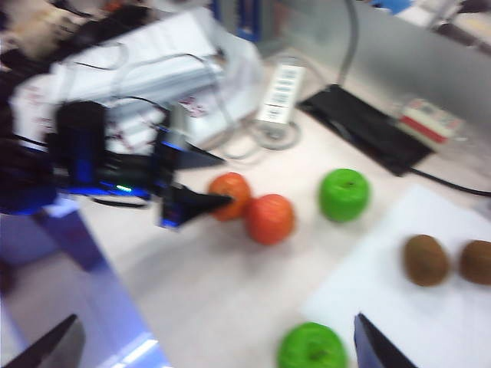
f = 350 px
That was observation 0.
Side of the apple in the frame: right.
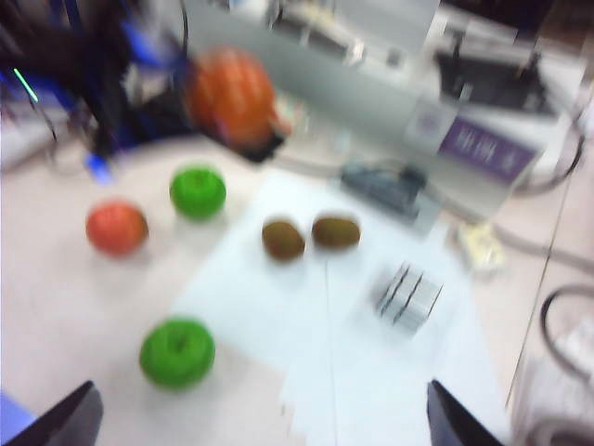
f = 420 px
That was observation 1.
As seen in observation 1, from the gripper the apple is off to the left.
